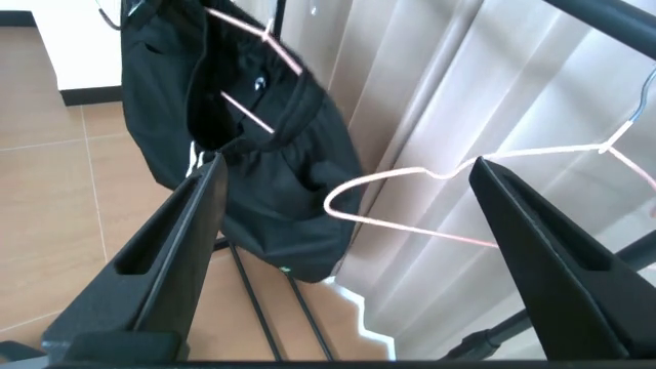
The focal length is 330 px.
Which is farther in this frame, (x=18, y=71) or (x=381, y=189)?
(x=18, y=71)

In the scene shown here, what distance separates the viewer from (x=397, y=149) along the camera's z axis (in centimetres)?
90.7

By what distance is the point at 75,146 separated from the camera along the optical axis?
1429mm

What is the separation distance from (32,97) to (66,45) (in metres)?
0.35

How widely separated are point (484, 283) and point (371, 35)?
0.69 meters

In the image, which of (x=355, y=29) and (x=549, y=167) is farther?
(x=355, y=29)

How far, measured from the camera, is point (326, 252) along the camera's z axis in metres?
0.54

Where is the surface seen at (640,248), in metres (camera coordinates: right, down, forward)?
(0.299, 0.062, 0.308)

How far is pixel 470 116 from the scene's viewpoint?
70.1 centimetres

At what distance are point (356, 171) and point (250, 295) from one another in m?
0.90

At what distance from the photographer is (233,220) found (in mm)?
563

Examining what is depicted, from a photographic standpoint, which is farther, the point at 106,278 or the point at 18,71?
the point at 18,71

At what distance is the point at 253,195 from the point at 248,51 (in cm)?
22.3

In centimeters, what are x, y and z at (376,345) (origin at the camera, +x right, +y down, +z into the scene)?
(19.2, 60.1, 121.6)

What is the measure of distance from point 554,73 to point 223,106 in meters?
0.55

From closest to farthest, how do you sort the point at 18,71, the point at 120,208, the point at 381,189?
the point at 381,189, the point at 120,208, the point at 18,71

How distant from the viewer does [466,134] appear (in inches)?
28.46

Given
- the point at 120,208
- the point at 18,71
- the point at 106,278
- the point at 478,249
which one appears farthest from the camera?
the point at 18,71

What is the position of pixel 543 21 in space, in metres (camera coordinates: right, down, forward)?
(0.356, -0.264, 0.531)

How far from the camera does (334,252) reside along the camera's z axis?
543mm

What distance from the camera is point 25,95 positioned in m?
1.55

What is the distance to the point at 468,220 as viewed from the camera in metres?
0.78

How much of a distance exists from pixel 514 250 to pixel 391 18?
2.652ft
